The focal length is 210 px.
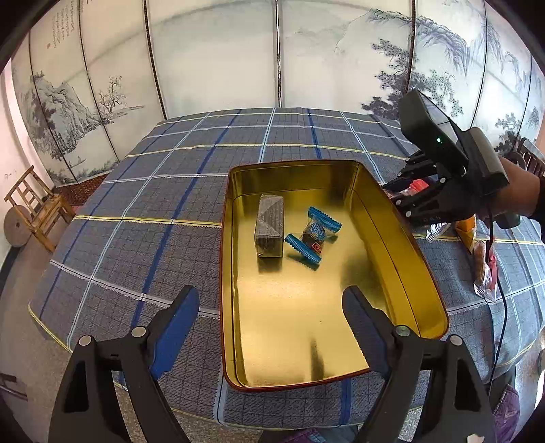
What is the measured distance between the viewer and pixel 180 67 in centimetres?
56.2

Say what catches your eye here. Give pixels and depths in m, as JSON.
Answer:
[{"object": "desk", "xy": [170, 212], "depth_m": 0.272}, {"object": "tin", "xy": [391, 218], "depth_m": 0.199}]

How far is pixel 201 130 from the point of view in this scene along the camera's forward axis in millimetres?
477

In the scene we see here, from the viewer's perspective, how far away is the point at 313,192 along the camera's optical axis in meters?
0.28

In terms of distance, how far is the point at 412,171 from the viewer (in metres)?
0.22

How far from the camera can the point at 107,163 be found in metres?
0.97

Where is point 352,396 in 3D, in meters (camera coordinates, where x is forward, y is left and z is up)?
(0.124, -0.067, -0.136)

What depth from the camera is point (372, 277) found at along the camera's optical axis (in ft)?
0.65

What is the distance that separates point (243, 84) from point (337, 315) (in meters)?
0.79

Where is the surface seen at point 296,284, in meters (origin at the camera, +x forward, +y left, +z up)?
(0.198, -0.025, -0.051)

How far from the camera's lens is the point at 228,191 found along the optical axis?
217 mm

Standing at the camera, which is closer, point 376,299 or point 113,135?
point 376,299

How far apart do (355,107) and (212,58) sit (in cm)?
57.1

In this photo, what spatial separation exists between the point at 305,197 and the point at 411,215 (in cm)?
14.2

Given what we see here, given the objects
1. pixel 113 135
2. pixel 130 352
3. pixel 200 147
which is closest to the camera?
pixel 130 352

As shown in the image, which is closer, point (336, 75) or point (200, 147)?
point (200, 147)

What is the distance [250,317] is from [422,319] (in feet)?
0.54

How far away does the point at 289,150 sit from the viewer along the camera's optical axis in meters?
0.37
